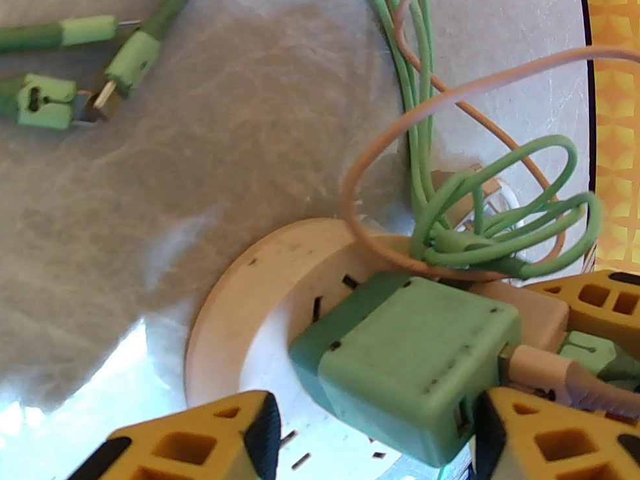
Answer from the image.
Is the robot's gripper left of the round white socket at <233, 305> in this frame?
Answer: nope
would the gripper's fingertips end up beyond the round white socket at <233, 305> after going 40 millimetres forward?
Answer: yep
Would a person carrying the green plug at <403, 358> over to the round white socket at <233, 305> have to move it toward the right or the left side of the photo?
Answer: left
